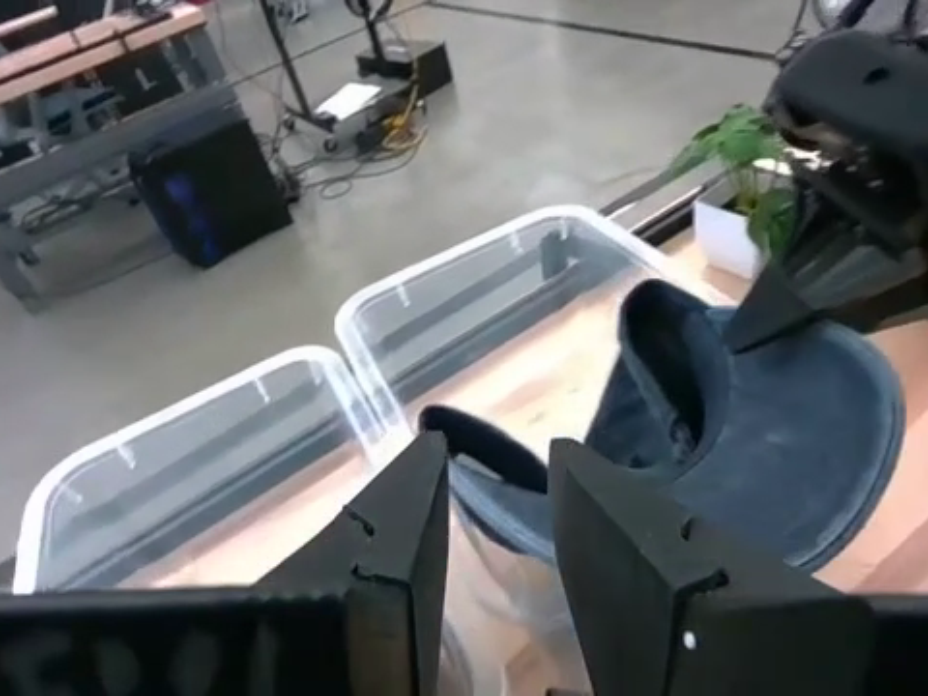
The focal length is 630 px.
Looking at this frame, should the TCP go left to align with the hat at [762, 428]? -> nope
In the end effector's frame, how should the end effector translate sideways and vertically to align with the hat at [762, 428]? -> right by 11.8 cm / down by 6.1 cm
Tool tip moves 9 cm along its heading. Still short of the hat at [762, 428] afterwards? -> yep
